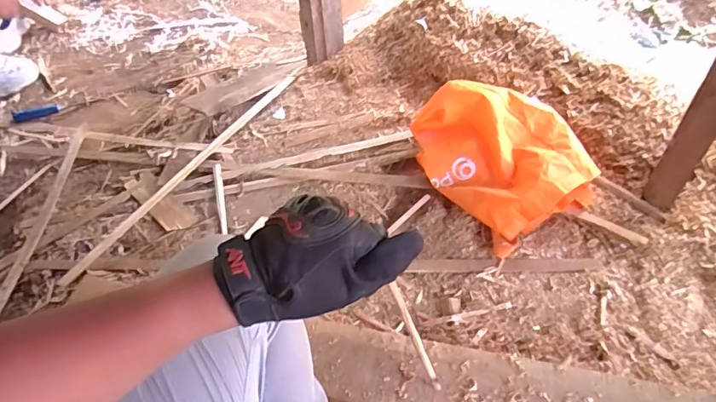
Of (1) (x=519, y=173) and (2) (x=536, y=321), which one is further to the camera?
(1) (x=519, y=173)

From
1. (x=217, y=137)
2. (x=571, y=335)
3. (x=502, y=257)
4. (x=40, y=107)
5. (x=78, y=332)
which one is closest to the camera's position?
(x=78, y=332)

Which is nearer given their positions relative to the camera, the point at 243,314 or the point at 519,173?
the point at 243,314

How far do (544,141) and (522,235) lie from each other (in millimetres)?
187

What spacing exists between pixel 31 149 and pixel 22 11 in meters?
0.60

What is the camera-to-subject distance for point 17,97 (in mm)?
1307

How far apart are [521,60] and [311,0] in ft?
1.63

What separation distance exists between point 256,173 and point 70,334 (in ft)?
2.33

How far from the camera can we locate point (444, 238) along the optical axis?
898mm

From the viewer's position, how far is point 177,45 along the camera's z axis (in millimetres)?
1413

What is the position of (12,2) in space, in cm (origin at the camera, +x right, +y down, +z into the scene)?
(-98.9, -56.7, 136.3)

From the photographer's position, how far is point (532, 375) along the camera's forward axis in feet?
2.17

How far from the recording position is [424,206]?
94.9 centimetres

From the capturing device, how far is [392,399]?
65.5 cm

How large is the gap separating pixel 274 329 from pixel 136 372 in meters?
0.23

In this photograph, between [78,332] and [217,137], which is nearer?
[78,332]

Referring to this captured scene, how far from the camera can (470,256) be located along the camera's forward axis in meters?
0.87

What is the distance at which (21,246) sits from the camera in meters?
0.94

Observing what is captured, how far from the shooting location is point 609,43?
7.159 ft

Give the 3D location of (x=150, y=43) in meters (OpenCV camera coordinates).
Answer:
(-0.623, -0.472, 1.429)

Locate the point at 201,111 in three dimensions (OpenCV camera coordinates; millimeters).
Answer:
(-366, -208, 1114)

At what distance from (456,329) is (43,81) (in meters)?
1.30

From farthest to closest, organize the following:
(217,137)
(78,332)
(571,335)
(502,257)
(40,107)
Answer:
(40,107) > (217,137) > (502,257) > (571,335) > (78,332)
